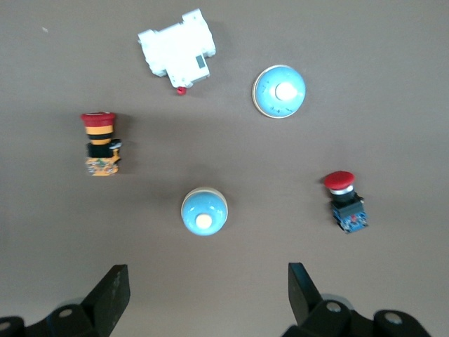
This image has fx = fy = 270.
the white circuit breaker near [177, 49] breadth: 7.6 centimetres
depth of the white circuit breaker near [177, 49]: 29.9 centimetres
